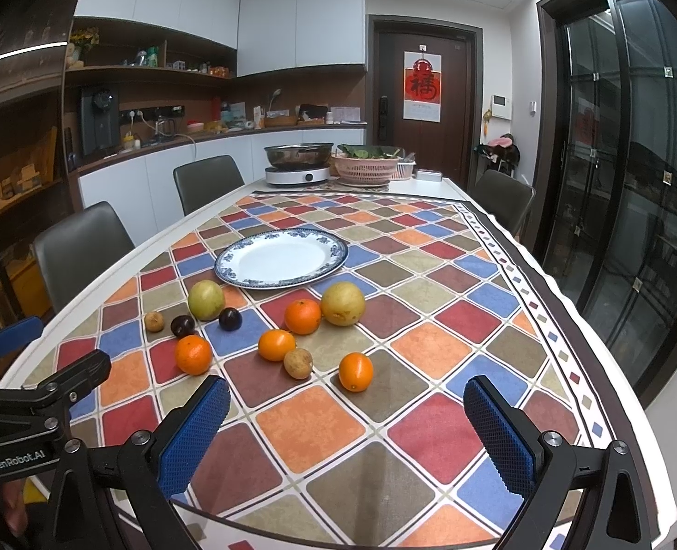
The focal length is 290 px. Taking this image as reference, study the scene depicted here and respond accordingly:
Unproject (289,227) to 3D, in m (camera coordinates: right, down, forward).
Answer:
(-0.105, -0.103, 0.603)

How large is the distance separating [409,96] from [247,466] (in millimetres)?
2665

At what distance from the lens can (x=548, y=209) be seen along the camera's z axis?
5.164 ft

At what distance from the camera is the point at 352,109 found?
205.2cm

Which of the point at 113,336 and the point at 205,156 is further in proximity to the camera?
the point at 205,156

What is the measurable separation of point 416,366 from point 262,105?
8.312 ft

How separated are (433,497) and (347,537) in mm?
66

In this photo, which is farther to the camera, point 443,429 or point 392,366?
point 392,366

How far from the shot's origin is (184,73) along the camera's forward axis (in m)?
1.348

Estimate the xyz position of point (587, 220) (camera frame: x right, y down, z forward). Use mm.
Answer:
(1445, -348, 1169)

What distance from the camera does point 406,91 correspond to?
2078 millimetres

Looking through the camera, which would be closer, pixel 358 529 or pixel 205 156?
pixel 358 529

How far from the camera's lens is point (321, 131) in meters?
1.957

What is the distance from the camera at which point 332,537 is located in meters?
0.123

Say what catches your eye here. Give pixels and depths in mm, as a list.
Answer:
- small orange [355, 371]: 228 mm
- brown fruit [298, 364]: 239 mm
- yellow-green pear [343, 303]: 293 mm
- metal pan [299, 155]: 922 mm

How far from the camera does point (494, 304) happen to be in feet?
1.152

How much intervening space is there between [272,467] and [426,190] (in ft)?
3.182

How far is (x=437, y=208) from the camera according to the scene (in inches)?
29.64
